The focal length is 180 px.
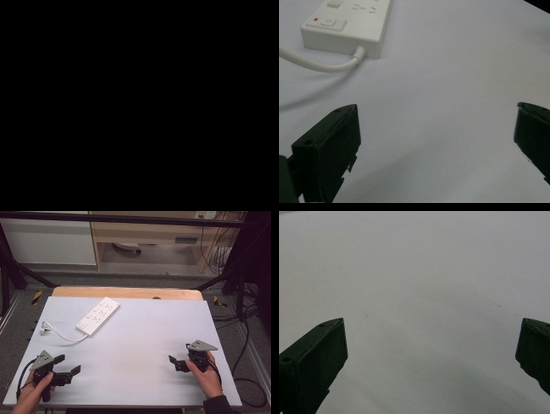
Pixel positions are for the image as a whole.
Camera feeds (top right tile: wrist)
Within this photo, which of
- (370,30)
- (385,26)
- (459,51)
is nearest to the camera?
(370,30)

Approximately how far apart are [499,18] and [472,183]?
0.40 m

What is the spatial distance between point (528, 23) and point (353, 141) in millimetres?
494

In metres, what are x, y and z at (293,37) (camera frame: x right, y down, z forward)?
(-0.148, -0.079, 0.227)

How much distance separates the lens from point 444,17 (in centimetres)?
35.6

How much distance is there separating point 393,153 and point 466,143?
2.65 inches

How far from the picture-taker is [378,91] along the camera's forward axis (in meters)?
0.19

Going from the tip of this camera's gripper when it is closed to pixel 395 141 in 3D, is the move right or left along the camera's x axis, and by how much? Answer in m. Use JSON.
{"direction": "left", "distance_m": 0.028}

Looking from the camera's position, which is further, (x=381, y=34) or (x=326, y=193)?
(x=381, y=34)

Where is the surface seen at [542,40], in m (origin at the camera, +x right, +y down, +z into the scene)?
(0.261, -0.124, 0.368)

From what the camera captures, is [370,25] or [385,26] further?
[385,26]

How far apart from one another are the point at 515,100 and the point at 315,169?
0.23m

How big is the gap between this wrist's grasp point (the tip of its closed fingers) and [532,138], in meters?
0.05

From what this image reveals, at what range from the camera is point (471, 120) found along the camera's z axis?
0.19 metres

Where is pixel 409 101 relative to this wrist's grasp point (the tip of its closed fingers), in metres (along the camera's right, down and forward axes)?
(-0.017, -0.007, 0.076)

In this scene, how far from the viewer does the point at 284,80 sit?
7.14 inches

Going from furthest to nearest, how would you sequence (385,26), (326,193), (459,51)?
1. (459,51)
2. (385,26)
3. (326,193)

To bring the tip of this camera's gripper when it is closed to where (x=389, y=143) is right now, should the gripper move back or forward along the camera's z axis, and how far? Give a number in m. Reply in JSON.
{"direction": "forward", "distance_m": 0.041}

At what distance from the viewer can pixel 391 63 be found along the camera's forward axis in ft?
0.75

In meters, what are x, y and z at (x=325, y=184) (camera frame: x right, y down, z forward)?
(-0.031, 0.029, 0.064)

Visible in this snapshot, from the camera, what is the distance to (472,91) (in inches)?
8.63

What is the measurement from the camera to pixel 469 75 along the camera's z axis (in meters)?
0.24

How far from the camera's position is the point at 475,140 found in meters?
0.17

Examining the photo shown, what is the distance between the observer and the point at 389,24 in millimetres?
295

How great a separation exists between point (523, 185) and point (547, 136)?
10.2cm

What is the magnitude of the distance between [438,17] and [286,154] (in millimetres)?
325

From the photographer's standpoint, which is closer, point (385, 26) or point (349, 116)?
point (349, 116)
